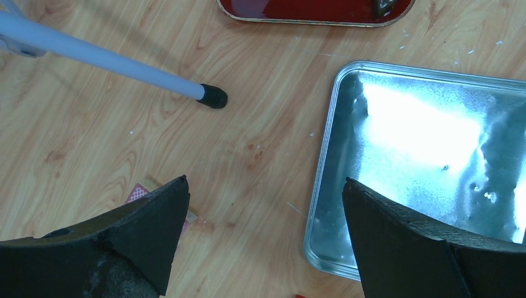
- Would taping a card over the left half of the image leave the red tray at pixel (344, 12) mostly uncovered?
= yes
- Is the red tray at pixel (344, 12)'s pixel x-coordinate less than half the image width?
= no
